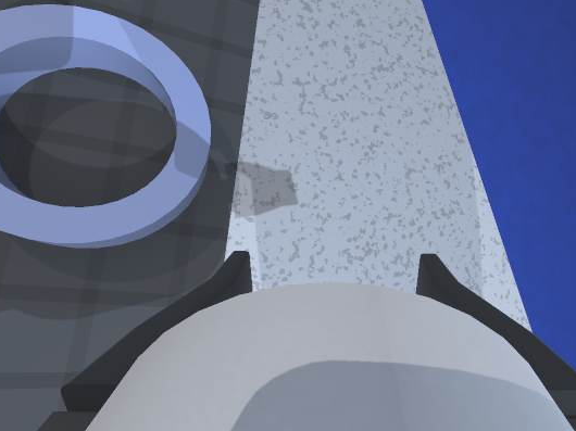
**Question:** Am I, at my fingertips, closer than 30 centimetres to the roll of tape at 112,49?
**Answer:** Yes

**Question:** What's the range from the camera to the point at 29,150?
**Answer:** 16.1 centimetres

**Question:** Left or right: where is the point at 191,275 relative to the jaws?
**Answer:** Left

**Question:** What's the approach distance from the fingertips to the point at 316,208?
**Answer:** 9.3 centimetres

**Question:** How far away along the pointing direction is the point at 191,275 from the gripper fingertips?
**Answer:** 5.1 centimetres

